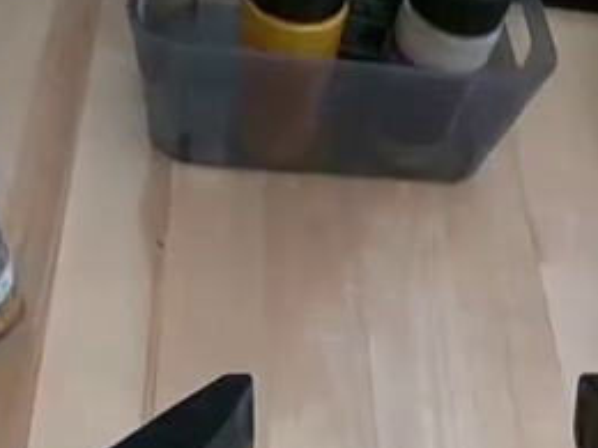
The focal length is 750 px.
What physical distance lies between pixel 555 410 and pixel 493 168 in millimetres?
142

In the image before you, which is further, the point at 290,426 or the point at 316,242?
the point at 316,242

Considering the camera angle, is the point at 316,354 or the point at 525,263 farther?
the point at 525,263

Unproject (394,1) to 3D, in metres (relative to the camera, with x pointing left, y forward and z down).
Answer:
(-0.044, 0.348, -0.102)

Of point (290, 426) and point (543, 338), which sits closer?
point (290, 426)

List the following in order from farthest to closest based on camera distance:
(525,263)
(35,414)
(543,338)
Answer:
(525,263)
(543,338)
(35,414)

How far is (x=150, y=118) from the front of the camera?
37.0 cm

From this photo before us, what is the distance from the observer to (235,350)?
327mm

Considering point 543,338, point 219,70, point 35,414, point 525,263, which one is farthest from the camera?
point 525,263

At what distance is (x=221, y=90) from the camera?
1.107 feet

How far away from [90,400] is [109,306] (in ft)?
0.144

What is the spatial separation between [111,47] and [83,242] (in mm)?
129

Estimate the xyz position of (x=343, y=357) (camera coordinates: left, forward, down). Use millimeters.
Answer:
(-21, 332, 60)

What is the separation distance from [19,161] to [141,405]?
13.9 centimetres

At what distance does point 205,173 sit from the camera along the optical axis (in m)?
0.381

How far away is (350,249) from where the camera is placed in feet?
1.204

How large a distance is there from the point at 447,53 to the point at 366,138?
2.26 inches

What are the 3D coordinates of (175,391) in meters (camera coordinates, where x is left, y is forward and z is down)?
(0.051, 0.312, 0.070)

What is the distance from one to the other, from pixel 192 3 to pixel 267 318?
194mm

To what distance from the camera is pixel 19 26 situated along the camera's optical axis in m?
0.422

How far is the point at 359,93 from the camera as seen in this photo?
0.339 meters

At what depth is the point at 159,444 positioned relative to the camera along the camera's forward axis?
0.262ft

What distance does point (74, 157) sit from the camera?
1.231 feet
